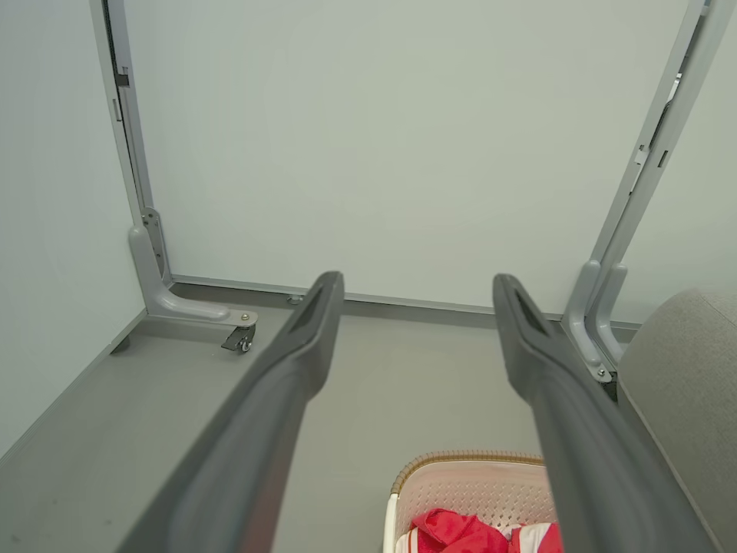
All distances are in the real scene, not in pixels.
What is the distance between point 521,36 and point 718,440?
0.675 meters

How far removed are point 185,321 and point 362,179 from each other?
454 mm

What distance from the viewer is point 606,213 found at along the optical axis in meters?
0.744

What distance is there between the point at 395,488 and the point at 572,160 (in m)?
0.656

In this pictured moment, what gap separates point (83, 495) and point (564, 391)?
720 mm

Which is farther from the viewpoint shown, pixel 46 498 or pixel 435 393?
pixel 435 393

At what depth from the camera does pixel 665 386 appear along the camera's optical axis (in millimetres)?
537

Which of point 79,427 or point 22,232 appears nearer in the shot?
point 22,232

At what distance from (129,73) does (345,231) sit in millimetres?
473

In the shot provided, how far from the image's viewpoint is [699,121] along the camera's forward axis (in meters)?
0.636

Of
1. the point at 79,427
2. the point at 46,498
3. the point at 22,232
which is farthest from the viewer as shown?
the point at 79,427

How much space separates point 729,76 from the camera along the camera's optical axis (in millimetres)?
592

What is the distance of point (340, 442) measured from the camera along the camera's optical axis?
65.2 centimetres

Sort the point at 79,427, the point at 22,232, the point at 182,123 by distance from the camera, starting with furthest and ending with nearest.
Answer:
1. the point at 182,123
2. the point at 79,427
3. the point at 22,232

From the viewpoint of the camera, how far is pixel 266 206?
0.787m

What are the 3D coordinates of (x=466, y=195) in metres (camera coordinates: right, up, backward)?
(0.201, 0.166, -0.746)

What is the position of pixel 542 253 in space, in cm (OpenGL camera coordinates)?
(38.9, 5.1, -80.2)

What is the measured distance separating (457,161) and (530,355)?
0.695m

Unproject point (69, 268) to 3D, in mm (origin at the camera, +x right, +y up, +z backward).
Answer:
(-434, 12, -574)

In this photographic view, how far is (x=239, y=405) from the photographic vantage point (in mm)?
71

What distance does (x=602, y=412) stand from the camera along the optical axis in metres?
0.062

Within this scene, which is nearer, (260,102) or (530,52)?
(530,52)

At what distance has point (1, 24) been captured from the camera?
0.410 metres
